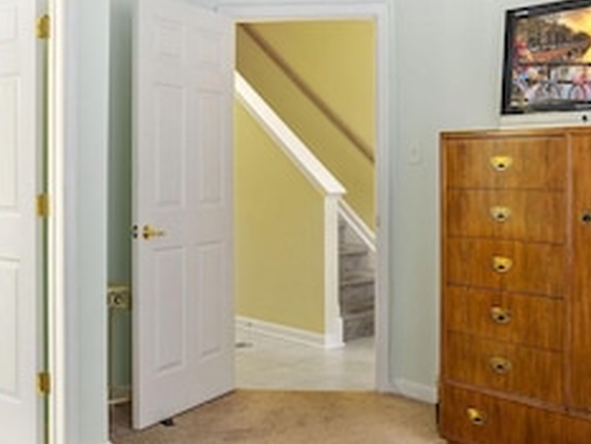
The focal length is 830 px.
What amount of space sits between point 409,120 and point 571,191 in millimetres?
1445

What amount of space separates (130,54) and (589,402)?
272cm

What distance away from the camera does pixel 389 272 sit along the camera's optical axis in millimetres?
4496

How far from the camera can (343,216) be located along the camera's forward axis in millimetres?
6059

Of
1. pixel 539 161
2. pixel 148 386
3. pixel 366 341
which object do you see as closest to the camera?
pixel 539 161

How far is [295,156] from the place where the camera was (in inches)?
225

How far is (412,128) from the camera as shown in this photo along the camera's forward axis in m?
4.38

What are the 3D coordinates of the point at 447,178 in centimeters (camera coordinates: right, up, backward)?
(65, 19, -354)

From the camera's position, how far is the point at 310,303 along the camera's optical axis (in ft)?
18.9

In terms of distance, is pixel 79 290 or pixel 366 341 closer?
pixel 79 290

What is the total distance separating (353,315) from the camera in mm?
5908

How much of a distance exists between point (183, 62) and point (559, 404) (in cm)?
235

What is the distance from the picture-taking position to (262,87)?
7.02 m

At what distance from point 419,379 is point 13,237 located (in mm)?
2203

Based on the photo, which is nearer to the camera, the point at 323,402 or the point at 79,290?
the point at 79,290

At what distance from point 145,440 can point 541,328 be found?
179cm

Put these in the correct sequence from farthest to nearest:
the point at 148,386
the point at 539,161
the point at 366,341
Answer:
the point at 366,341
the point at 148,386
the point at 539,161

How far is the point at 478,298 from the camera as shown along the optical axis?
11.2ft

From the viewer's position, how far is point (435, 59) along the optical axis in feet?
13.9

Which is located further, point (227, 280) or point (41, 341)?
point (227, 280)

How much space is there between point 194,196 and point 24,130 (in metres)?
1.06

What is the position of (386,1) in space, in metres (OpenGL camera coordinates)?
(0.49, 1.19, -4.44)

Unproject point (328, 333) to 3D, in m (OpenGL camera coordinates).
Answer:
(0.22, -0.75, -5.66)
